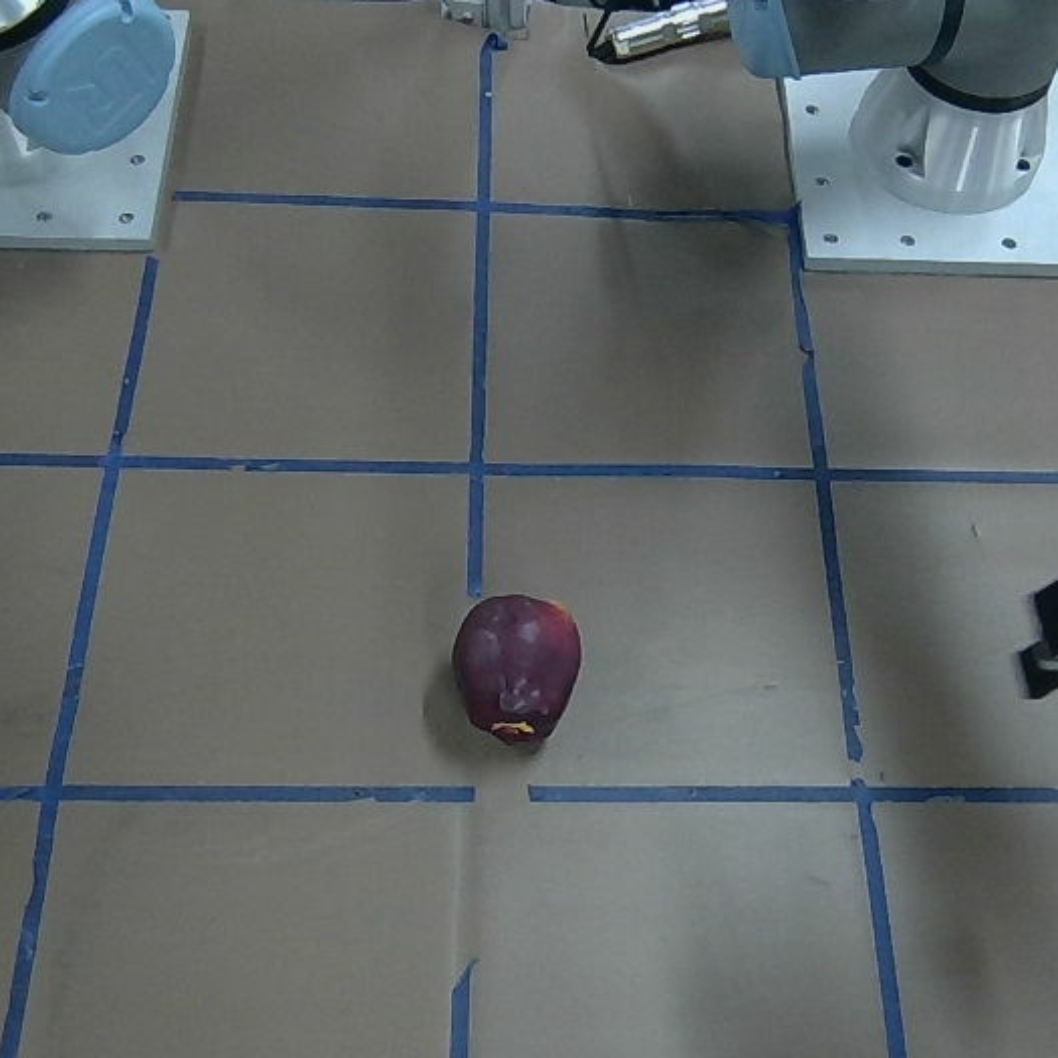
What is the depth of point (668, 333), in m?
1.035
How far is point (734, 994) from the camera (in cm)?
80.0
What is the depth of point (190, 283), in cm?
104.1
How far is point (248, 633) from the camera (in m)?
0.903
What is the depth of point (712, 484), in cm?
98.0
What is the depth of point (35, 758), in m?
0.852
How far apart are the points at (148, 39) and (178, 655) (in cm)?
39.0
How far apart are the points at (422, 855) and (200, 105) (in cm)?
66.1
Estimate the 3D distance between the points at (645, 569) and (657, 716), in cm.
10.9
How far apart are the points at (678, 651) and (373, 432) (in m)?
0.269
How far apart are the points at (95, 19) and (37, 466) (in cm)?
29.2
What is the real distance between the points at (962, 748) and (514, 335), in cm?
43.2
